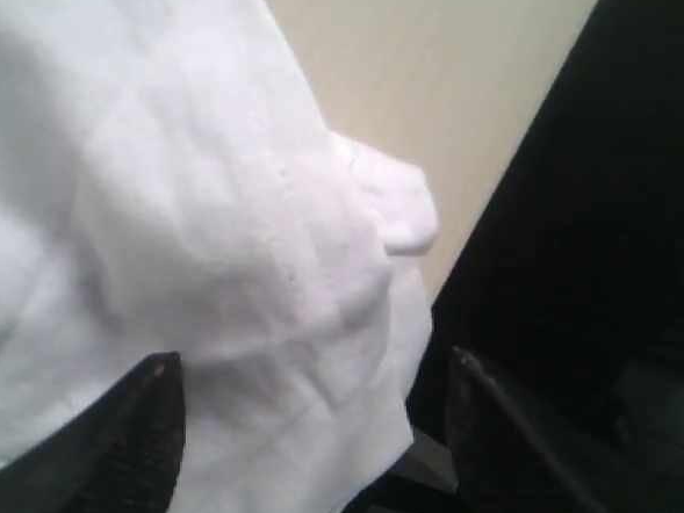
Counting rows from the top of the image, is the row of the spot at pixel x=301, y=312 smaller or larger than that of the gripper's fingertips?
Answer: Smaller.
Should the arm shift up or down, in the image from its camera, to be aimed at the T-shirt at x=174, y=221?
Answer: Up.
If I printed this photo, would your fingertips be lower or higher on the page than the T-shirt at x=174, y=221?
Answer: Lower.
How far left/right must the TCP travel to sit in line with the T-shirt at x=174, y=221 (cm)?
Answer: Left by 3.2 cm.
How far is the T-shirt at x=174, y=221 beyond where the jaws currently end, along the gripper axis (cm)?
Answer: Roughly 2.0 cm.
